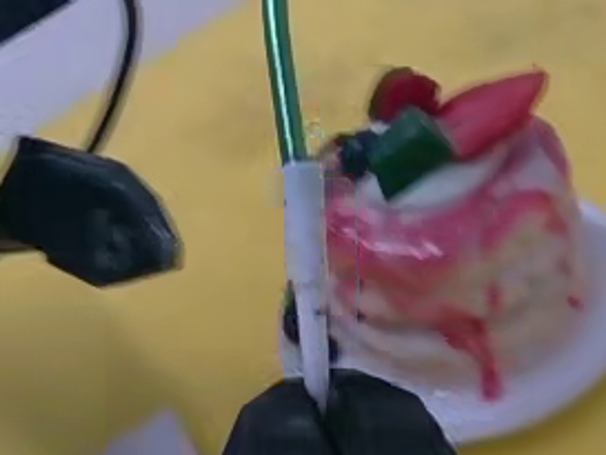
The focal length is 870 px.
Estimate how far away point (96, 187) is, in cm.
19.1
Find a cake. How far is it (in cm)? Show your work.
Location: (453, 205)
Edge pixels: (451, 99), (460, 387)
Apparent size = √((460 − 451)² + (387 − 99)²) = 288 px
Physical size ≈ 8.6 cm
Distance = focal length × physical size ÷ apparent size = 870 × 8.6 ÷ 288 = 26.0 cm
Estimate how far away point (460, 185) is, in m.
0.243
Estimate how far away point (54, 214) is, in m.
0.205
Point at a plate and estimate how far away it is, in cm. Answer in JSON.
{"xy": [538, 393], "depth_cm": 25.9}
